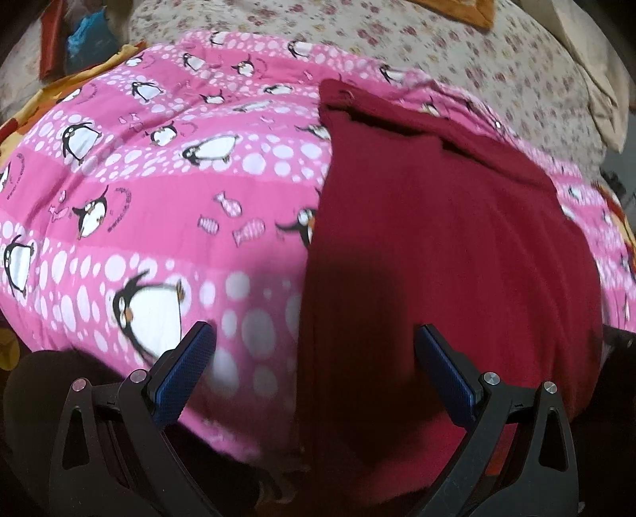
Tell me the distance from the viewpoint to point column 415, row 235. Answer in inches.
5.8 inches
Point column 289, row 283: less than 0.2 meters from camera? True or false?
true
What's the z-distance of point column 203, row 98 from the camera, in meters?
0.297 meters
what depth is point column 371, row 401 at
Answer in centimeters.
9.9 centimeters
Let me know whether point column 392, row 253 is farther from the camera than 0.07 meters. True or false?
true
